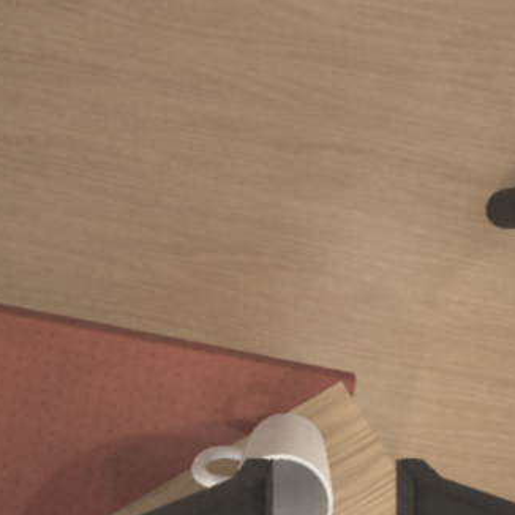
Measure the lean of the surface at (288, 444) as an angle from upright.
roughly 1 deg
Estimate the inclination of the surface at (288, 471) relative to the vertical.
roughly 90 deg
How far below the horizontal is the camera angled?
roughly 84 deg
